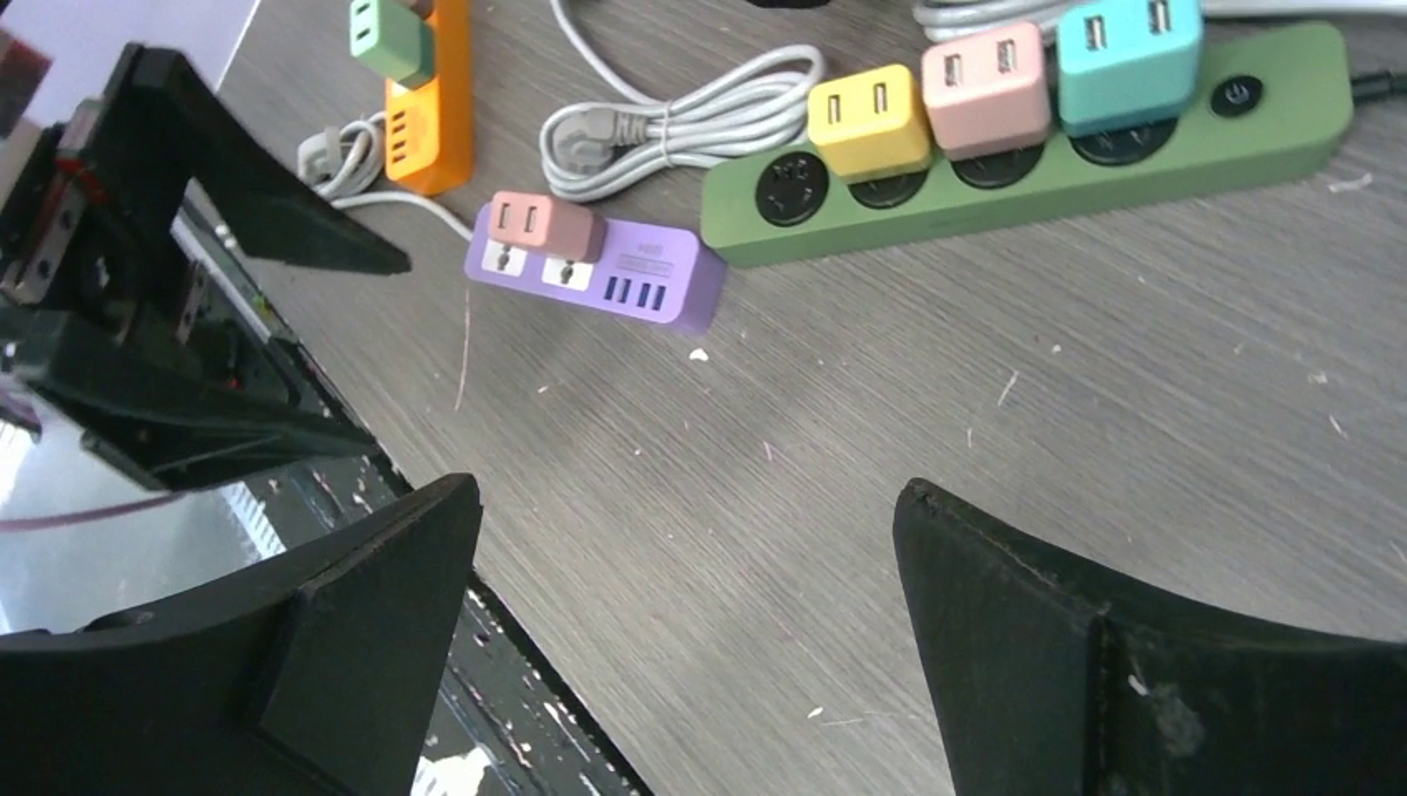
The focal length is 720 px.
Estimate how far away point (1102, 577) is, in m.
0.090
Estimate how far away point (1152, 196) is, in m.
0.283
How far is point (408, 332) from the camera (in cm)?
49.4
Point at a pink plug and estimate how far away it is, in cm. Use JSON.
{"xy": [984, 70], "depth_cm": 25.2}
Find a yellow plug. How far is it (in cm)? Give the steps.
Position in the image: (866, 116)
Opposite edges: (812, 140), (924, 112)
Size in the image = sqrt((924 - 812)^2 + (140 - 112)^2) = 115 px
Physical size ≈ 4.3 cm
Distance = focal length * physical size / size in the image = 720 * 4.3 / 115 = 26.9 cm
